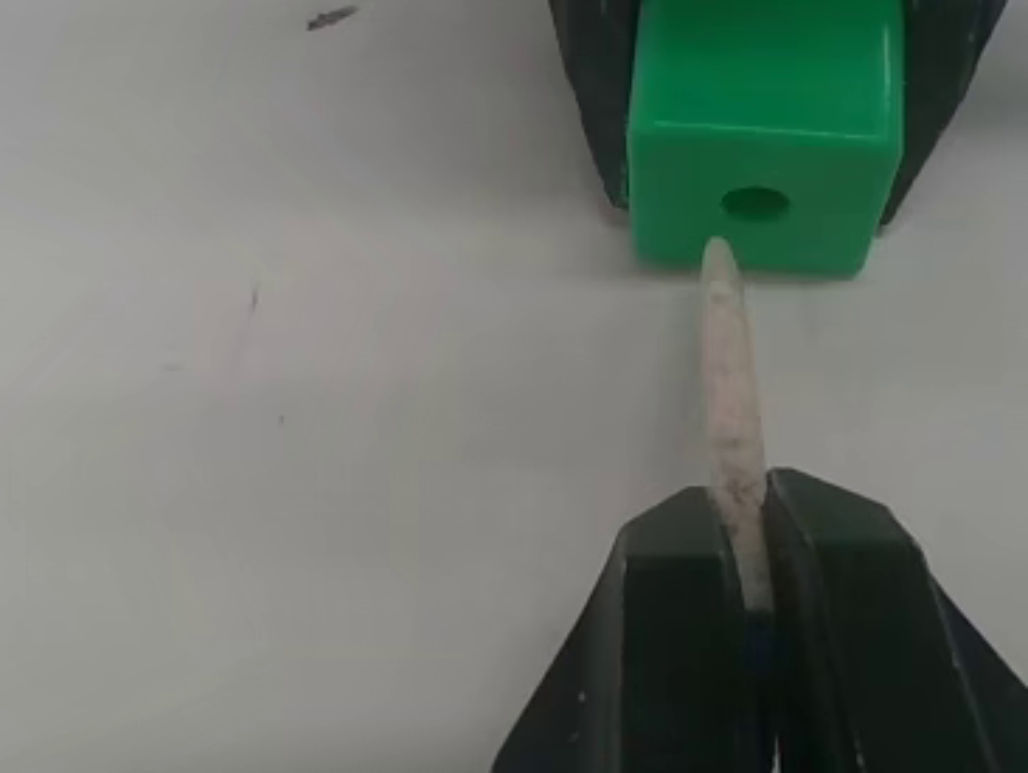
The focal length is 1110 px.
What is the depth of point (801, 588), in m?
0.077
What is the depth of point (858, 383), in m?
0.123
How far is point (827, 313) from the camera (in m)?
0.127
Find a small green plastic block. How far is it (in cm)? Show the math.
Location: (771, 29)
Opposite edges: (634, 89), (900, 106)
Size in the image = √((900 − 634)² + (106 − 89)²) = 267 px
Physical size ≈ 2.6 cm
Distance = focal length × physical size / size in the image = 1110 × 2.6 / 267 = 10.8 cm
